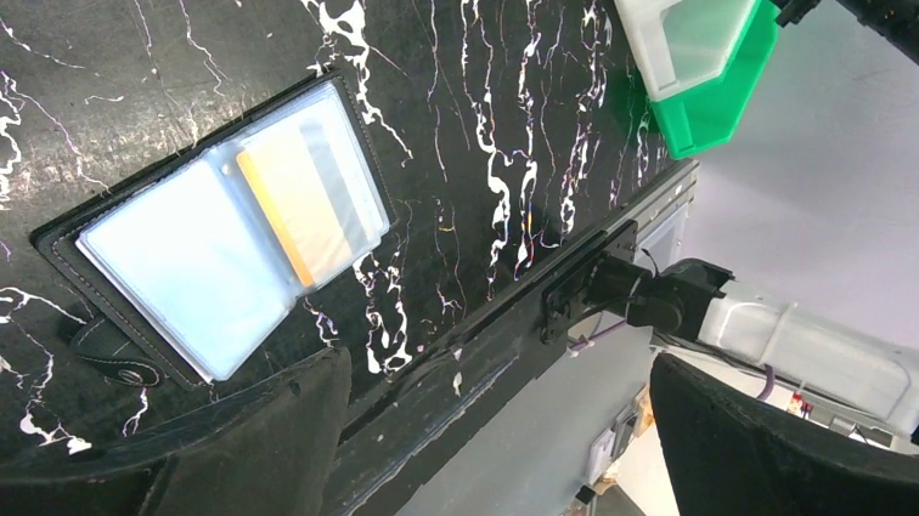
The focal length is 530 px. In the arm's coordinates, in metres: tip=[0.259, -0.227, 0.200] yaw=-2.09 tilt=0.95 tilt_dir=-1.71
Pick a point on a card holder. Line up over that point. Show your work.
Card holder: at (195, 254)
Going straight down, the gripper lands at: (200, 209)
Gap right in the picture ≈ -0.009 m
Gap up in the picture ≈ -0.018 m
Picture right, in the arm's axes = (cos(yaw), sin(yaw)) = (cos(-2.09), sin(-2.09)) = (-0.496, -0.868)
Picture up, in the arm's axes = (-sin(yaw), cos(yaw)) = (0.868, -0.496)
Move = gap right · picture right + gap up · picture up = -0.009 · (-0.496, -0.868) + (-0.018) · (0.868, -0.496) = (-0.011, 0.017) m
Goal = tip + move = (0.259, -0.227) + (-0.011, 0.017) = (0.248, -0.210) m
Length of the move = √((-0.011)² + 0.017²) = 0.02025 m
Lined up already (within 0.02 m)? 0.02025 ≥ 0.02, so no
